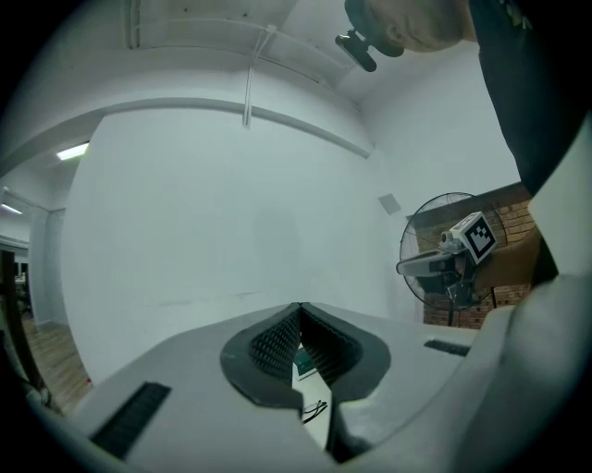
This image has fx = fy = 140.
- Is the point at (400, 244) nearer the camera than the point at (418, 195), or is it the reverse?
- The point at (418, 195)
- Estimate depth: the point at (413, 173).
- 1062 millimeters
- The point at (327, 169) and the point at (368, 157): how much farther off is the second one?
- 353 millimeters
